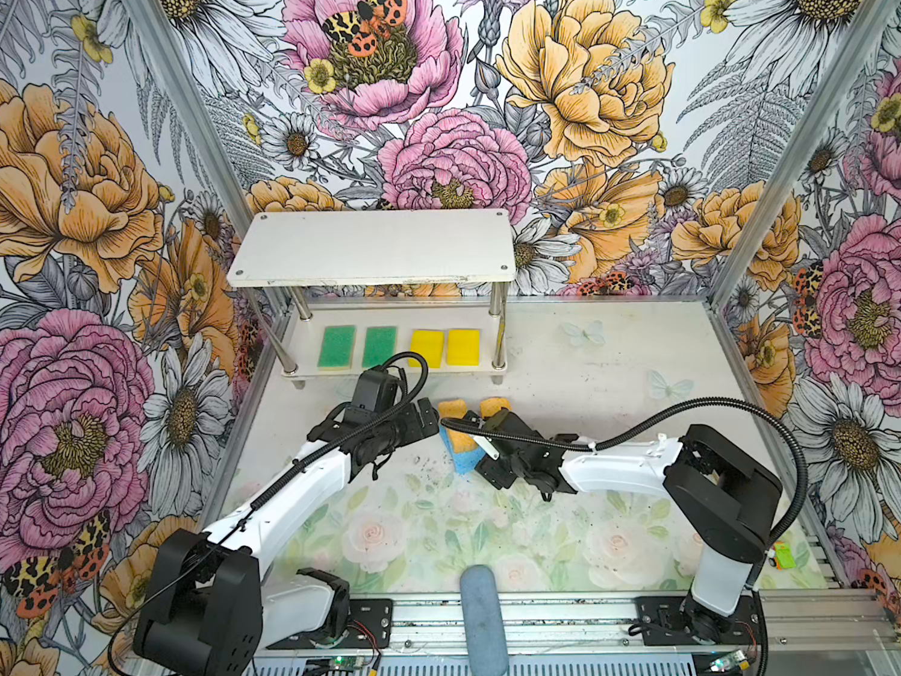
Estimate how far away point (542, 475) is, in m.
0.669
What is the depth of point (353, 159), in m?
0.986
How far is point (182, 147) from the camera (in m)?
0.876
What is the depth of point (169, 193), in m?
0.838
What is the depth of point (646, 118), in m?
0.928
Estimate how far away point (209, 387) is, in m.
0.956
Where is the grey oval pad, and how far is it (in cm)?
(483, 611), 73.6 cm
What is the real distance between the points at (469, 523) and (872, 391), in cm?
75.0
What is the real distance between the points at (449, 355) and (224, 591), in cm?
67.2
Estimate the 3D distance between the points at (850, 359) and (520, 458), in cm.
64.4
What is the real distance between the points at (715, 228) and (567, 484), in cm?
81.5
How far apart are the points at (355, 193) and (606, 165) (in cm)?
56.4
